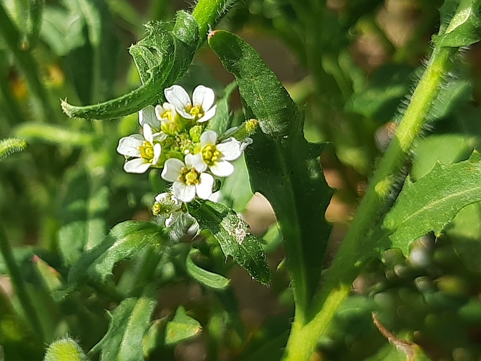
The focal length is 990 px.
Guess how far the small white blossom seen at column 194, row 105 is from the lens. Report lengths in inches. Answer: Looks like 4.4 in.
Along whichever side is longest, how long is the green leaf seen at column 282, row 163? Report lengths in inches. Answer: It's about 1.3 in long.
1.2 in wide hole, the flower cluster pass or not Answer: yes
